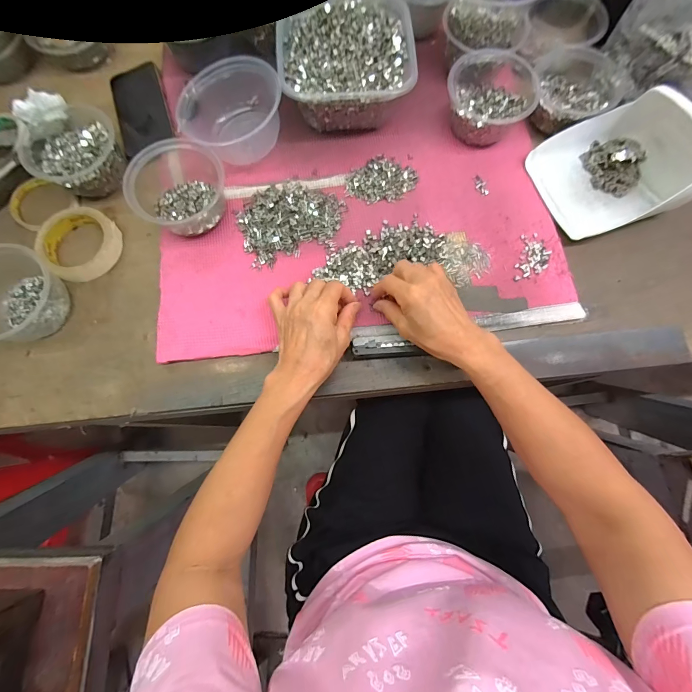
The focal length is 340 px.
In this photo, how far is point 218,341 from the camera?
412 millimetres

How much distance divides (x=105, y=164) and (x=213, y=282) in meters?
0.205

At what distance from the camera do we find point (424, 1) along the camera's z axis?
0.480 metres

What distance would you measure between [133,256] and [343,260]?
0.922 feet

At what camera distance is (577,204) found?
458mm

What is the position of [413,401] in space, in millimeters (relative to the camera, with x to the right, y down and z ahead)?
(109, 89, 548)

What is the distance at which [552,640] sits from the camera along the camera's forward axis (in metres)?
0.254

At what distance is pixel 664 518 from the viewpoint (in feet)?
0.957

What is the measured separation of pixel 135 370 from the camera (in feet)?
1.355

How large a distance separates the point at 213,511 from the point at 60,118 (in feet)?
1.869

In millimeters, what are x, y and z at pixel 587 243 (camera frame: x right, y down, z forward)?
(320, -136, 449)

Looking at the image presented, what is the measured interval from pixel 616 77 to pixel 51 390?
32.59 inches

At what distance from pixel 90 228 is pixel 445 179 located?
49.2 centimetres

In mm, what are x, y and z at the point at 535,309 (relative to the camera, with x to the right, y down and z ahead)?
(235, -45, 421)

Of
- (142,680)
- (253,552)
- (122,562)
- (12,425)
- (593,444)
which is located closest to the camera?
(142,680)

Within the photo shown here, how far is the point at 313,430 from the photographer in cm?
105.7

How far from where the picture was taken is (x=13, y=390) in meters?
0.402

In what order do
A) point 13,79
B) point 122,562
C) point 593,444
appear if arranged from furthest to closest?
point 13,79, point 122,562, point 593,444

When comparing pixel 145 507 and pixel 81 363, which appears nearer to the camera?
pixel 81 363

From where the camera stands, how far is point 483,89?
48.1cm

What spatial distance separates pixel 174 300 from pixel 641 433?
1057 mm

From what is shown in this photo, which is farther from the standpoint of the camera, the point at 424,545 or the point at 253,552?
the point at 253,552

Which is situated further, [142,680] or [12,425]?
[12,425]
